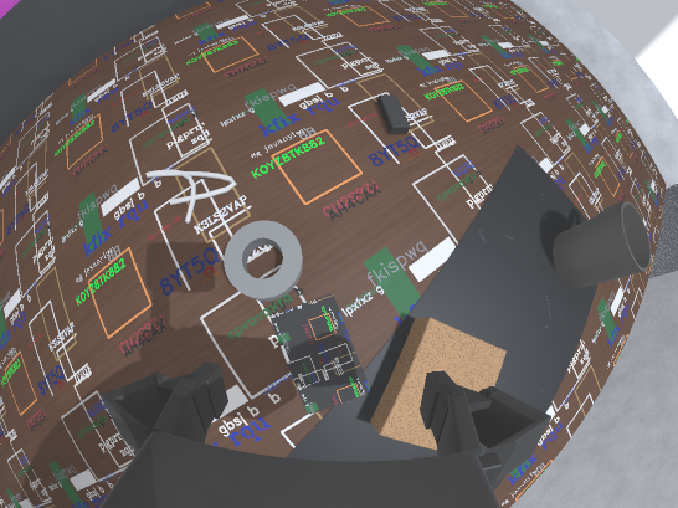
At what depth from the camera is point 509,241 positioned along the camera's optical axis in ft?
0.842

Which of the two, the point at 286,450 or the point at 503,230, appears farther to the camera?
the point at 503,230

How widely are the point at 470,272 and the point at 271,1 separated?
1.707 feet

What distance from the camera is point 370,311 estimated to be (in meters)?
0.226

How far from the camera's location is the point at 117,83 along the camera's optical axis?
267 mm

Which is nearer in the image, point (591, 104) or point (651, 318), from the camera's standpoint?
point (591, 104)

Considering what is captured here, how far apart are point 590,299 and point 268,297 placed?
14.70 inches

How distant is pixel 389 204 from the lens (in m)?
0.253

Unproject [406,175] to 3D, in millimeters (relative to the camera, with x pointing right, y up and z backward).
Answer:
(66, 77, -263)

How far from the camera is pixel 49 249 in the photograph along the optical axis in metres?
0.202

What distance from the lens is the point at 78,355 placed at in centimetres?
18.2

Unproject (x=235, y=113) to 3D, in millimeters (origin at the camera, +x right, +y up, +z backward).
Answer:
(-113, 150, -264)

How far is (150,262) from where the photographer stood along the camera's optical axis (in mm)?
216

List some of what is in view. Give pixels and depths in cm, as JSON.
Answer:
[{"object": "card", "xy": [319, 354], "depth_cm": 21.1}, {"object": "block", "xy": [393, 114], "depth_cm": 26.4}, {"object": "mug", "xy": [602, 247], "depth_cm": 18.7}, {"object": "box", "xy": [422, 358], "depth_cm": 18.6}]

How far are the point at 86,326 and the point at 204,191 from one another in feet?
0.597

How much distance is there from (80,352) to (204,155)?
0.237 meters

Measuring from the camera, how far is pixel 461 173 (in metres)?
0.272

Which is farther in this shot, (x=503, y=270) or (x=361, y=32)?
(x=361, y=32)
